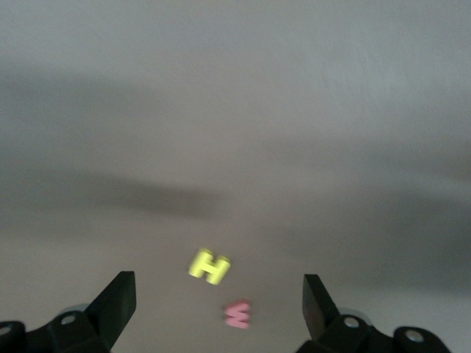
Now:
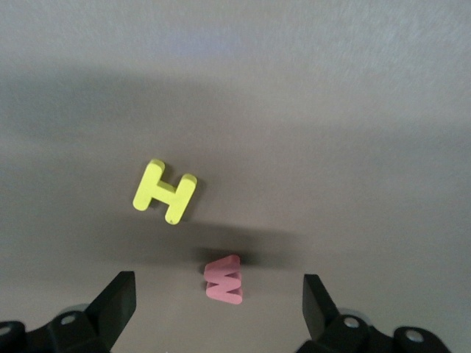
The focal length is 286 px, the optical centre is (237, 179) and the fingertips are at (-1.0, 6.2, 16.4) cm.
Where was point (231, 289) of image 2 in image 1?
[243, 320]
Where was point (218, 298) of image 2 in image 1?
[233, 325]
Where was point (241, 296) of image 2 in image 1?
[249, 324]
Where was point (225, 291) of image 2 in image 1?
[238, 321]
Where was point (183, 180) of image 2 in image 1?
[223, 261]
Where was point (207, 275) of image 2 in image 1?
[228, 312]
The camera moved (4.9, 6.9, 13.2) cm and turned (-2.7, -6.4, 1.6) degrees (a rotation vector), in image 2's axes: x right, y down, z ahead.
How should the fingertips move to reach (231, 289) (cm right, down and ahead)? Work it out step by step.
Same point in image 1: (243, 320)
Lens distortion: small
Corrected for the turn = (243, 320) rotated by (2.7, 6.4, -1.6) degrees = (278, 304)
Parallax in x = 278 - 231 = 47 px
Pixels from centre = 278 - 237 = 41 px
Depth = (focal length × move right - pixels from centre × move ahead) / parallax = (286 × 4.9 - 41 × 13.2) / 47 = (1401.4 - 541.2) / 47 = 860.2 / 47 = 18.3 cm
Right of the camera = (x - centre x) × depth / focal length = (231 - 237) × 18.3 / 286 = -0.4 cm
Down from the camera = (y - centre y) × depth / focal length = (289 - 179) × 18.3 / 286 = 7.0 cm
From the fingertips = (right, down, depth) - fingertips = (-0.4, 7.0, 18.3) - (-1.0, 6.2, 16.4) = (0.6, 0.8, 1.9) cm
Would closing now pinch that exact spot? no
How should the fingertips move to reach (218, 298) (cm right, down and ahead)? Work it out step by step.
Same point in image 1: (233, 325)
Lens distortion: small
Corrected for the turn = (233, 325) rotated by (2.7, 6.4, -1.6) degrees = (269, 309)
Parallax in x = 269 - 218 = 51 px
Pixels from centre = 269 - 237 = 32 px
Depth = (focal length × move right - pixels from centre × move ahead) / parallax = (286 × 4.9 - 32 × 13.2) / 51 = (1401.4 - 422.4) / 51 = 979 / 51 = 19.2 cm
Right of the camera = (x - centre x) × depth / focal length = (218 - 237) × 19.2 / 286 = -1.3 cm
Down from the camera = (y - centre y) × depth / focal length = (298 - 179) × 19.2 / 286 = 8.0 cm
From the fingertips = (right, down, depth) - fingertips = (-1.3, 8.0, 19.2) - (-1.0, 6.2, 16.4) = (-0.3, 1.8, 2.8) cm
Would closing now pinch that exact spot? no
